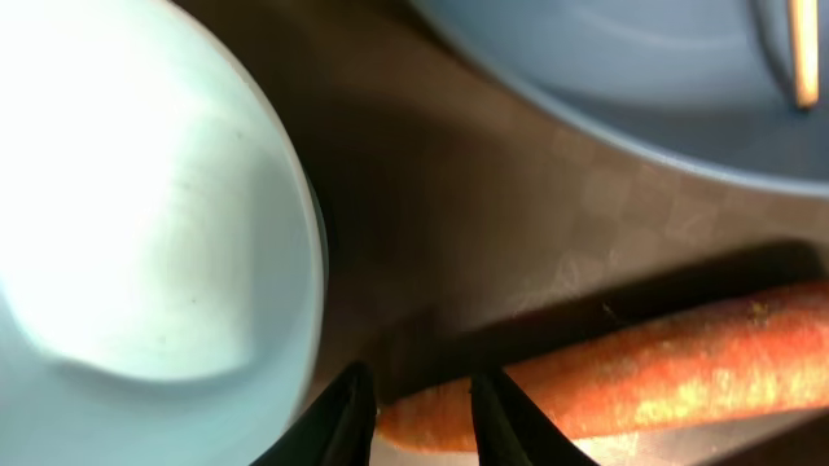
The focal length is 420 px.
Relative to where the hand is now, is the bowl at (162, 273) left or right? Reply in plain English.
For alignment with the bowl at (162, 273), the direction of travel is left.
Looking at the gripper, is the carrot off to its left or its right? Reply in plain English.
The side of the gripper that the carrot is on is the right.
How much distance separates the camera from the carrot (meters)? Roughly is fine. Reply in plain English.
From the lens, the carrot is about 0.09m away.
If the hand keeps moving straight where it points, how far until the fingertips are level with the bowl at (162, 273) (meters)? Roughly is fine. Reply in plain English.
The axial distance from the jaws to the bowl at (162, 273) is 0.03m.
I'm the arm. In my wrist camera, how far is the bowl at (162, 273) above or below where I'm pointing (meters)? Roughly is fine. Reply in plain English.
From the hand camera's perspective, the bowl at (162, 273) is offset from the gripper centerline by 0.01m up.
